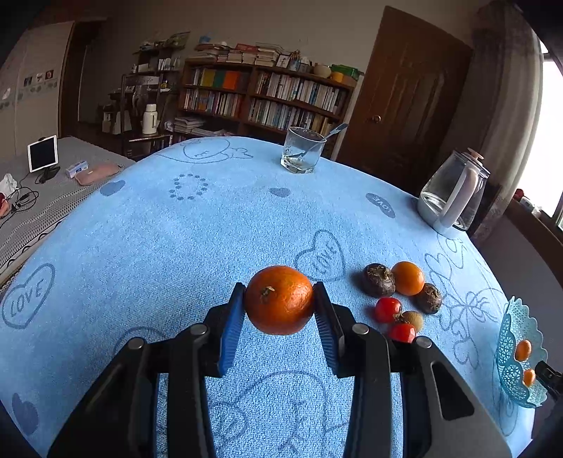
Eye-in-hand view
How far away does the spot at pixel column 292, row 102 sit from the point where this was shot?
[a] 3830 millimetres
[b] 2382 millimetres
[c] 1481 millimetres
[c] 1481 millimetres
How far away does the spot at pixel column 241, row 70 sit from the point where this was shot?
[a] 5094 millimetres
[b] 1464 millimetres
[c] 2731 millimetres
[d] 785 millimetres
[b] 1464 millimetres
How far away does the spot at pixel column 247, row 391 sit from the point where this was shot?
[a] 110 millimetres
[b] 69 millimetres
[a] 110 millimetres
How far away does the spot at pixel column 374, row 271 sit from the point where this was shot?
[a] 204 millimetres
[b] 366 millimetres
[a] 204 millimetres
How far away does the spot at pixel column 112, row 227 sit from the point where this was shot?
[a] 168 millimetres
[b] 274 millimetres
[a] 168 millimetres
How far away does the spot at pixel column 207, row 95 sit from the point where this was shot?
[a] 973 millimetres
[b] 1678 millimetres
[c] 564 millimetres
[b] 1678 millimetres
